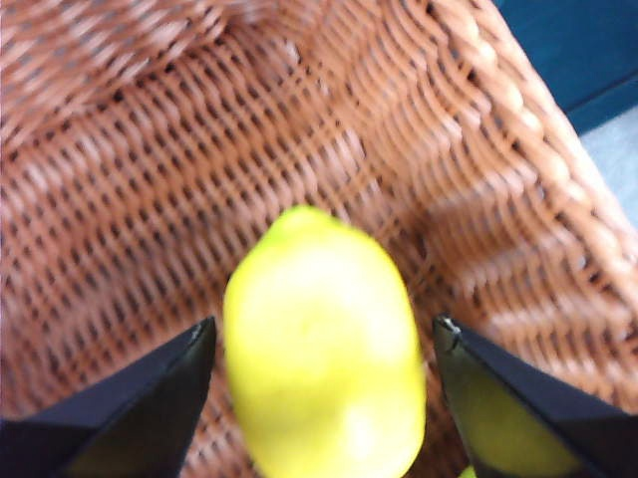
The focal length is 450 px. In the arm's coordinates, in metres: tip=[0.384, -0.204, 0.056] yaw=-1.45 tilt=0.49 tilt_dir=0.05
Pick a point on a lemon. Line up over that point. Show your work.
Lemon: at (326, 378)
Spot straight below the gripper: (322, 324)
Offset right in the picture ≈ -0.001 m
Offset up in the picture ≈ -0.009 m
Picture right, in the arm's axes = (cos(yaw), sin(yaw)) = (cos(-1.45), sin(-1.45)) = (0.121, -0.993)
Picture up, in the arm's axes = (-sin(yaw), cos(yaw)) = (0.993, 0.121)
Move = offset right * picture right + offset up * picture up = -0.001 * (0.121, -0.993) + (-0.009) * (0.993, 0.121) = (-0.009, 0.000) m
Goal = tip + move = (0.384, -0.204) + (-0.009, 0.000) = (0.375, -0.204) m
Distance to move = sqrt((-0.009)^2 + 0.000^2) = 0.009 m
Already lined up (within 0.02 m)? 0.009 < 0.02, so yes
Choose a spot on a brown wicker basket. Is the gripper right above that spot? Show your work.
Brown wicker basket: at (166, 123)
Spot straight below the gripper: (322, 324)
Offset right in the picture ≈ -0.058 m
Offset up in the picture ≈ 0.076 m
Picture right, in the arm's axes = (cos(yaw), sin(yaw)) = (cos(-1.45), sin(-1.45)) = (0.121, -0.993)
Picture up, in the arm's axes = (-sin(yaw), cos(yaw)) = (0.993, 0.121)
Move = offset right * picture right + offset up * picture up = -0.058 * (0.121, -0.993) + 0.076 * (0.993, 0.121) = (0.068, 0.067) m
Goal = tip + move = (0.384, -0.204) + (0.068, 0.067) = (0.452, -0.137) m
Distance to move = sqrt(0.068^2 + 0.067^2) = 0.095 m
Lined up (within 0.02 m)? 0.095 >= 0.02, so no
